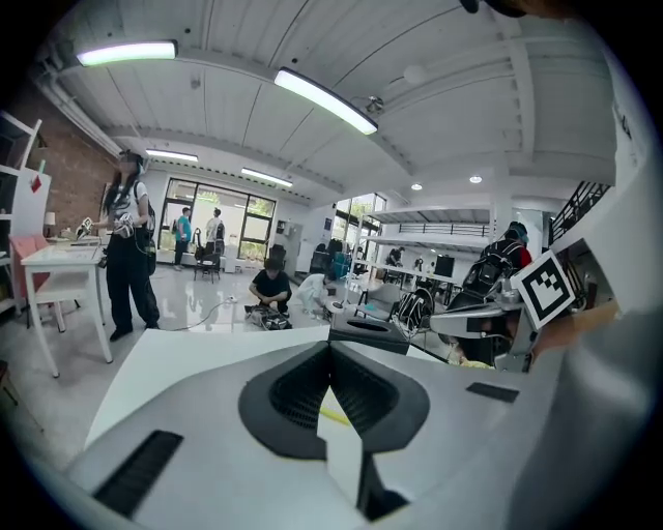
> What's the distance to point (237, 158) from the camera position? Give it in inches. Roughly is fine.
About 116 inches.
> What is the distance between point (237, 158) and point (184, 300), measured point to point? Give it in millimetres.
About 3259 millimetres.
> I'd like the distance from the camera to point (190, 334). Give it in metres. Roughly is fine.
About 0.32 metres.
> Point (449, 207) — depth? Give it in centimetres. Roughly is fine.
About 159 centimetres.
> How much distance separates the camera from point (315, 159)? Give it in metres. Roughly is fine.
About 2.90 metres.
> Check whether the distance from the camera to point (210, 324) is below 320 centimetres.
Yes.
